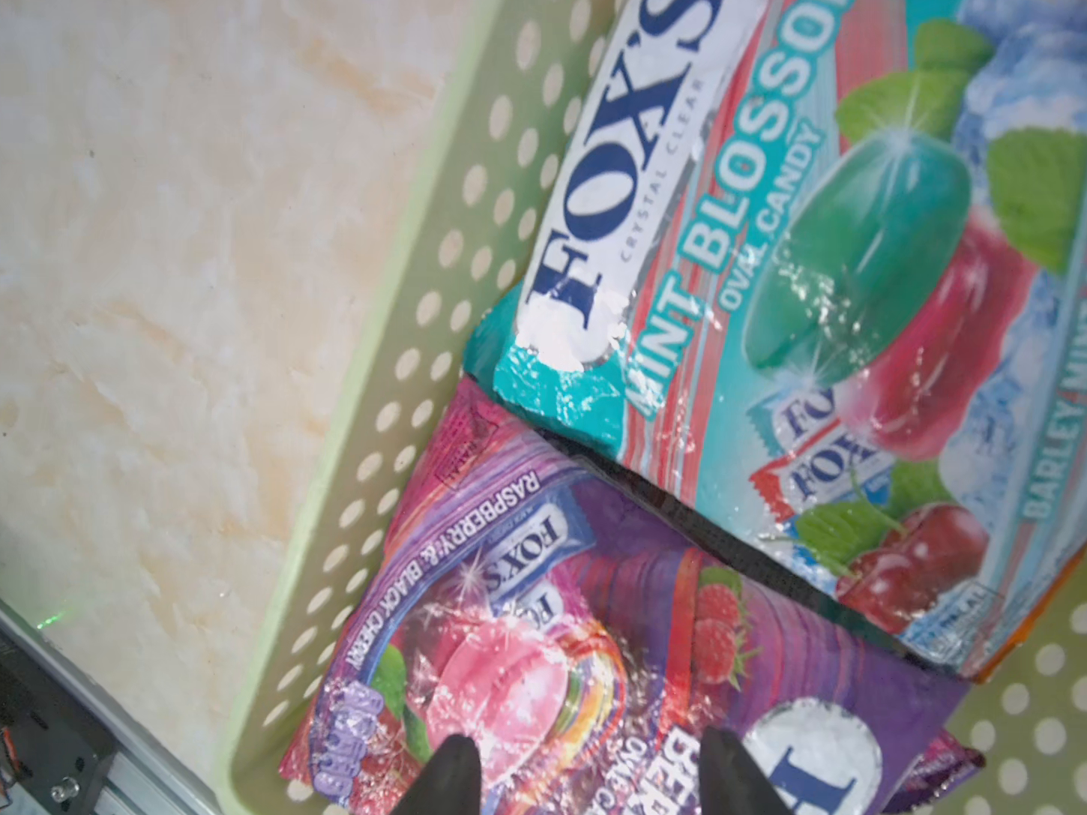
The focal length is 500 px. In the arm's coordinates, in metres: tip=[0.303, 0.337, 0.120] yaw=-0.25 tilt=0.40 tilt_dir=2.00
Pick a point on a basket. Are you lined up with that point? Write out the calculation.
Basket: pixel (533, 48)
Spot straight below the gripper: (622, 665)
Error right in the image ~ -0.027 m
Error up in the image ~ 0.135 m
Image right, in the arm's axes = (cos(yaw), sin(yaw)) = (cos(-0.25), sin(-0.25)) = (0.969, -0.247)
Image up, in the arm's axes = (-sin(yaw), cos(yaw)) = (0.247, 0.969)
Move = error right * image right + error up * image up = -0.027 * (0.969, -0.247) + 0.135 * (0.247, 0.969) = (0.007, 0.137) m
New position = tip + move = (0.303, 0.337) + (0.007, 0.137) = (0.310, 0.474) m
Distance to move = sqrt(0.007**2 + 0.137**2) = 0.137 m
Lined up (within 0.02 m)? 0.137 >= 0.02, so no
